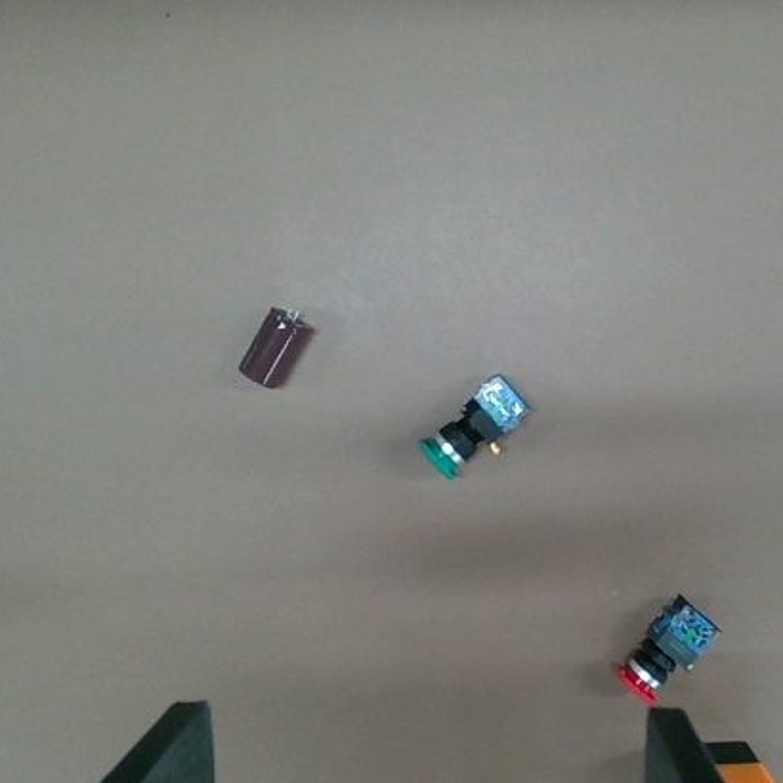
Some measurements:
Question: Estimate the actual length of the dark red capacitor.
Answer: 5.7cm

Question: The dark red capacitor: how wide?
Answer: 3.2cm

